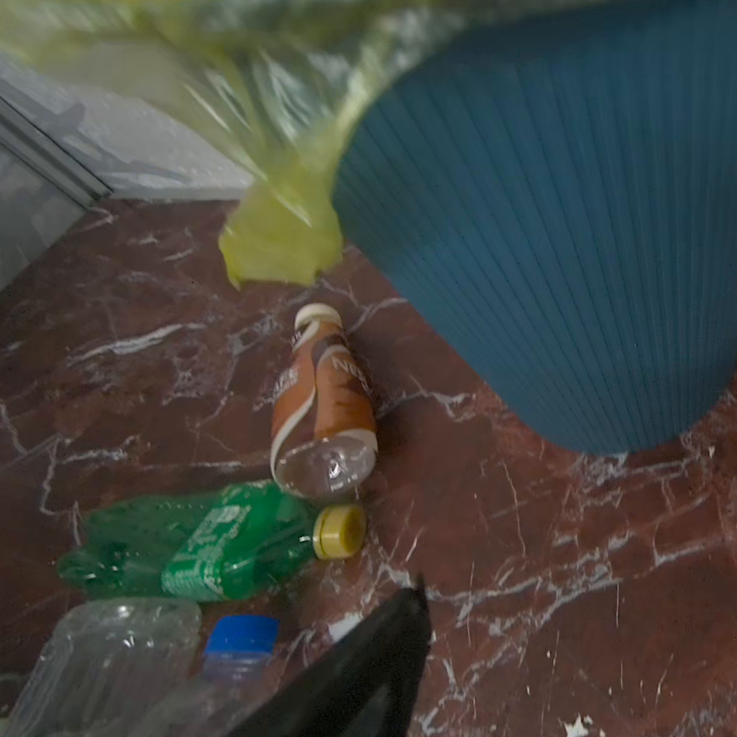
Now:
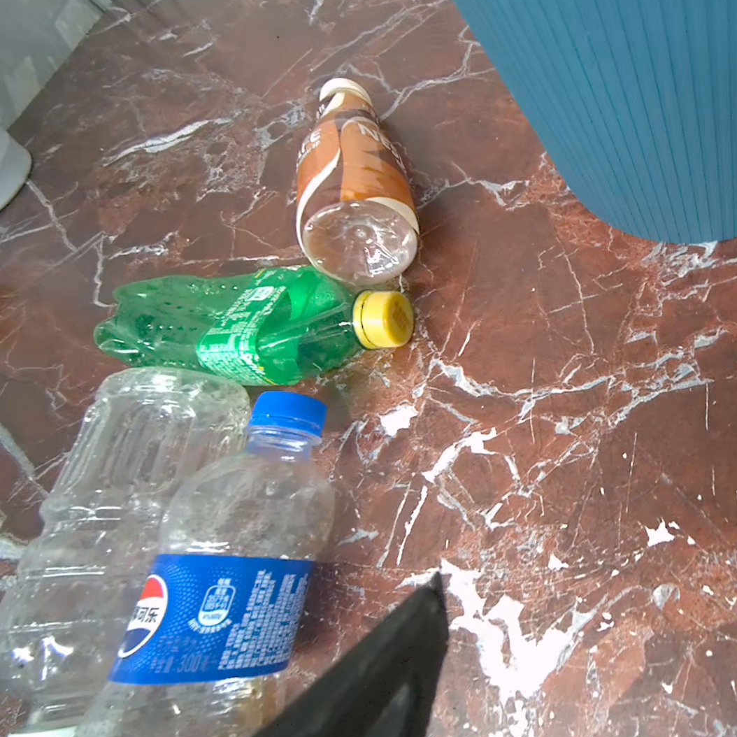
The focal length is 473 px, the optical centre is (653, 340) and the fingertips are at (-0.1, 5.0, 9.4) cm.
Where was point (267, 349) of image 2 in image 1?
[230, 571]
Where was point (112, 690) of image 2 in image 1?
out of view
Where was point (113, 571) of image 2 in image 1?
out of view
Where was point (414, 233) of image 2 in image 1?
[373, 450]
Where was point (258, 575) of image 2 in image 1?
out of view
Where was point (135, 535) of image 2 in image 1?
out of view
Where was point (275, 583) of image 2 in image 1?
out of view
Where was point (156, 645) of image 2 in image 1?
out of view
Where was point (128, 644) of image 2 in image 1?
out of view
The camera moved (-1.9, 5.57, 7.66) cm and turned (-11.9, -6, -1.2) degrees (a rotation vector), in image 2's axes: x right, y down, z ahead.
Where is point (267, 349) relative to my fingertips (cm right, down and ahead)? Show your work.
Same point in image 1: (230, 571)
Lens distortion: small, but non-square pixels can throw off triangulation
Depth by eye ≈ 24.8 cm
Right of the camera = (x − centre x) × depth ÷ focal length = (267 − 653) × 24.8 ÷ 473 = -20.2 cm
Down from the camera = (y − centre y) × depth ÷ focal length = (349 − 340) × 24.8 ÷ 473 = 0.5 cm
Offset = (right, down, depth) − fingertips = (-20.2, 0.5, 24.8) − (-0.1, 5.0, 9.4) = (-20.1, -4.5, 15.4) cm
Between the fingers? no
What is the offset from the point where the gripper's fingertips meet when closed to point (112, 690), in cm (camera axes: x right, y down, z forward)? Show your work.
Same point in image 1: out of view, so can't triangulate
Depth by eye ≈ 18.5 cm
Right of the camera ≈ -21.3 cm
Down from the camera ≈ 12.9 cm
Offset = (right, down, depth) − fingertips = (-21.3, 12.9, 18.5) − (-0.1, 5.0, 9.4) = (-21.2, 7.9, 9.1) cm
Between the fingers? no
